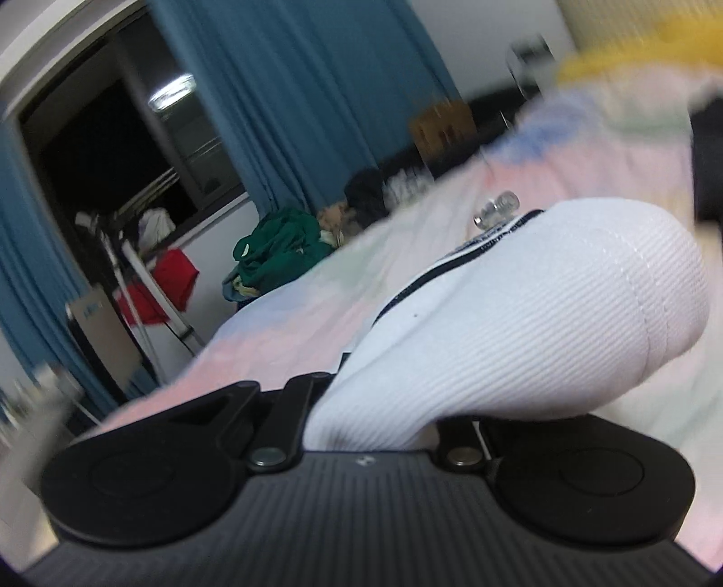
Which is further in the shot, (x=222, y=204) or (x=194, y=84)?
(x=222, y=204)

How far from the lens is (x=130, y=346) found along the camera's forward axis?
1.11 meters

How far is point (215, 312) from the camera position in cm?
163.5

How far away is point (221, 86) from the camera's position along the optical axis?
1.33m

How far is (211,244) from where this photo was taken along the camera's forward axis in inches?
62.72

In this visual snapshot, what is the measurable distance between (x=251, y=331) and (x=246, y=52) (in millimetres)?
1522

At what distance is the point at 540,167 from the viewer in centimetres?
54.4

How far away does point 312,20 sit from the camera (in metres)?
1.39

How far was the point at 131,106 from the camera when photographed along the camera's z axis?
1.39 meters

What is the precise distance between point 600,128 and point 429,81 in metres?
1.45

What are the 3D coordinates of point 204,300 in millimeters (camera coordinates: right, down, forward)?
(-853, 92, 1606)

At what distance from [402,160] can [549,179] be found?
1.26m

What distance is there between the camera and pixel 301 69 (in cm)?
147.3

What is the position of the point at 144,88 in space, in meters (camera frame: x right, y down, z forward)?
(-1.259, -1.091, 1.352)

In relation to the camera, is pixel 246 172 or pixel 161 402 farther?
pixel 246 172

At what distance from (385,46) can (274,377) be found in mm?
1840

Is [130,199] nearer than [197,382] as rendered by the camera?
No

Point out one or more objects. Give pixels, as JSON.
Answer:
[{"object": "white garment", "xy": [519, 325]}]
